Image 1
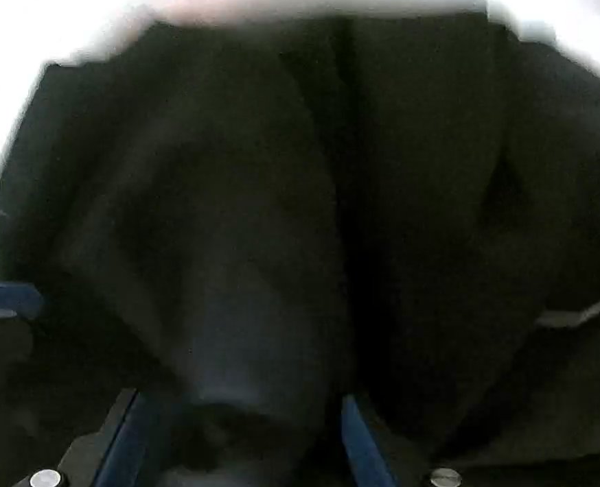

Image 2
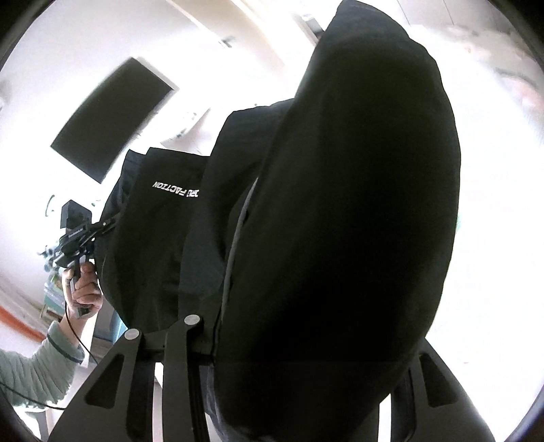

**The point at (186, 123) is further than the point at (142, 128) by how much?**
It's 0.263 m farther away.

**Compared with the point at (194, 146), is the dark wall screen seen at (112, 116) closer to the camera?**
Yes

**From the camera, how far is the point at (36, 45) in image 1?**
That's 0.488 m.

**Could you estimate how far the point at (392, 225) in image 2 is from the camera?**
Its depth is about 0.054 m.

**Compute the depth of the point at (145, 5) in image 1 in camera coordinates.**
Depth: 0.428 m.

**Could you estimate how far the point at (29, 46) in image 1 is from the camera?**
I'd say 0.495 m.

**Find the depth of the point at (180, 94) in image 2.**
1.418 m from the camera.

